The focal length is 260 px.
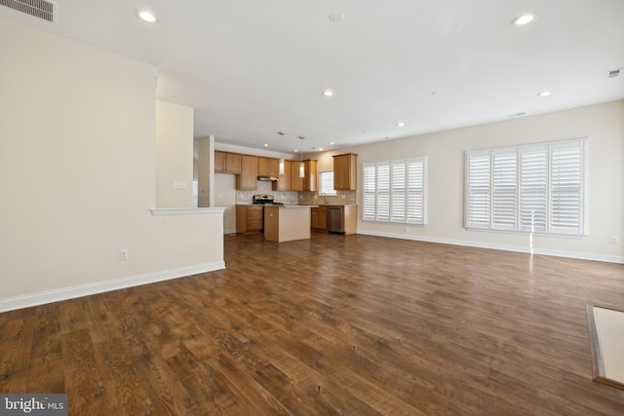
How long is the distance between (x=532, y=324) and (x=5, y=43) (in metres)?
5.65

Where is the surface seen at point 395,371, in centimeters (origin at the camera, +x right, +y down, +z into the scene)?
(54, 105, 169)

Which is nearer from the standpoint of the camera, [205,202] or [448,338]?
[448,338]

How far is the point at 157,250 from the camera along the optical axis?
350 centimetres

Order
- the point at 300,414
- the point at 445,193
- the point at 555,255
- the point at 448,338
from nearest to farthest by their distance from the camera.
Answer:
the point at 300,414 < the point at 448,338 < the point at 555,255 < the point at 445,193

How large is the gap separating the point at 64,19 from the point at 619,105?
26.3 ft

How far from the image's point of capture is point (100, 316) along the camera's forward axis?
2.45 m

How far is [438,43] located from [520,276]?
3.40 m

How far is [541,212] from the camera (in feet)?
17.3

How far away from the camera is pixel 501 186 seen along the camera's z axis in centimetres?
575

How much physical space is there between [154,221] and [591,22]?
207 inches

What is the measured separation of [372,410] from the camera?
4.46ft

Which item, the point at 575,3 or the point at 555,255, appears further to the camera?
the point at 555,255

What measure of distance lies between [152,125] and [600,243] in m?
7.64

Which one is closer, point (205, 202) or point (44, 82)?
point (44, 82)

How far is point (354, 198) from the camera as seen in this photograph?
8672 millimetres

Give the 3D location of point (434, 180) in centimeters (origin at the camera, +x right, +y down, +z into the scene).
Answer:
(319, -71, 682)

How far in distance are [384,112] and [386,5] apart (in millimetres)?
3020

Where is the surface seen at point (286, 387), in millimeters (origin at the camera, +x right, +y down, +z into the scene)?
(-151, 1050, 1532)

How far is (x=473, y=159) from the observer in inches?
242

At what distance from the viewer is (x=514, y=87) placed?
3.97 m

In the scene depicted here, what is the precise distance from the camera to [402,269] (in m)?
4.17

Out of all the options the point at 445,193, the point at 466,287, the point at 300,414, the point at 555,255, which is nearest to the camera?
the point at 300,414
